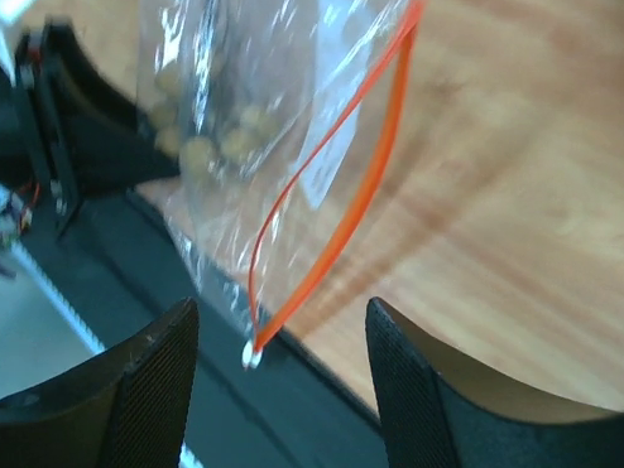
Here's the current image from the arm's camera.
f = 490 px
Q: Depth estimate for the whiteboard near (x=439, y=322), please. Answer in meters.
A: no whiteboard visible
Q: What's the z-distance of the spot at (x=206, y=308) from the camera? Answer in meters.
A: 0.392
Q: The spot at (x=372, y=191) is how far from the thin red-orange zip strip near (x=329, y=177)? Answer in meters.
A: 0.042
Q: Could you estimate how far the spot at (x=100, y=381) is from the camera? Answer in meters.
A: 0.079
